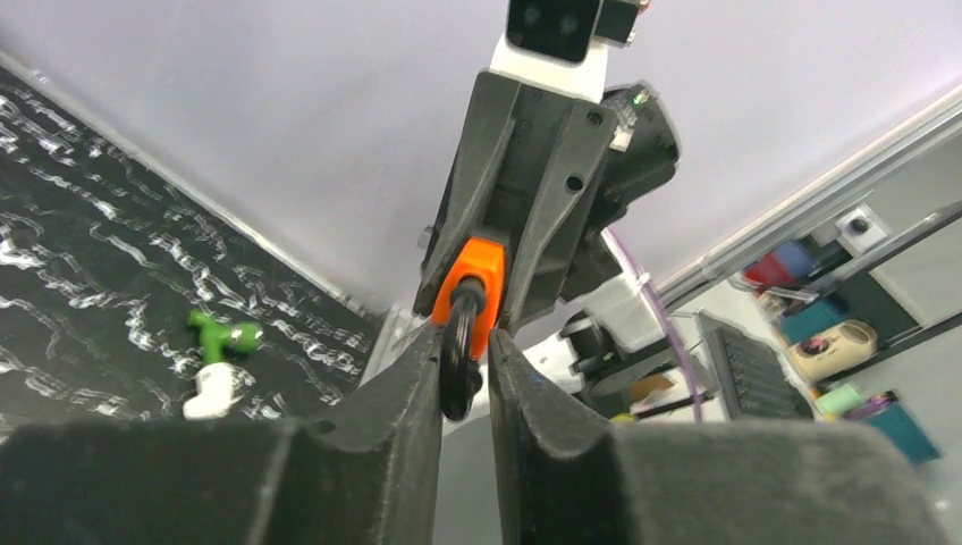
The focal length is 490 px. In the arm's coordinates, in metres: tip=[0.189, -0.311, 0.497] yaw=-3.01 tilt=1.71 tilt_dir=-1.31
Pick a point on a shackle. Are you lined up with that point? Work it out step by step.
Shackle: at (460, 380)
Going straight down, the gripper lands: below the picture
Error right in the picture ~ -0.007 m
Error up in the picture ~ -0.025 m, ignoring height (the point only appears above the landing spot because of the viewpoint)
Picture right, in the arm's axes = (cos(yaw), sin(yaw)) = (cos(-3.01), sin(-3.01)) = (-0.991, -0.131)
Picture up, in the arm's axes = (-sin(yaw), cos(yaw)) = (0.131, -0.991)
Move = error right * picture right + error up * picture up = -0.007 * (-0.991, -0.131) + (-0.025) * (0.131, -0.991) = (0.004, 0.026) m
Target = tip + move = (0.189, -0.311) + (0.004, 0.026) = (0.193, -0.285) m
Distance to move = sqrt(0.004**2 + 0.026**2) = 0.026 m
Lined up (within 0.02 m)? 0.026 >= 0.02, so no
